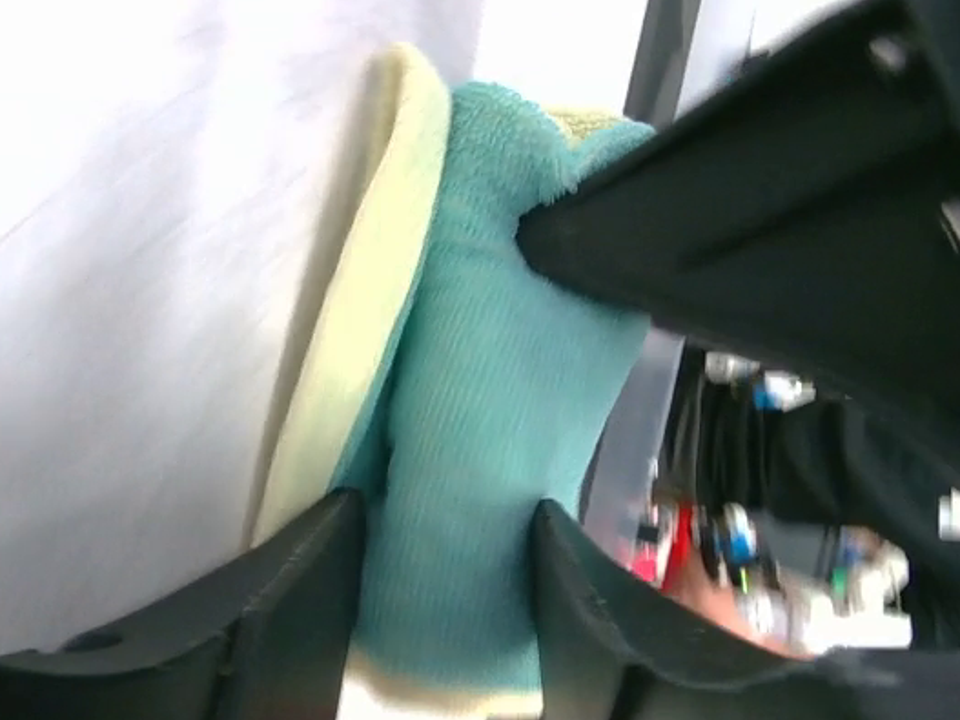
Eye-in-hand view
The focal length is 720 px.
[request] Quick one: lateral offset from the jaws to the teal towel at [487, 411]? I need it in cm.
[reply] Looks like 0.9 cm right.
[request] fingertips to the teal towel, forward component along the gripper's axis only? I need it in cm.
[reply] I'd say 1.0 cm.
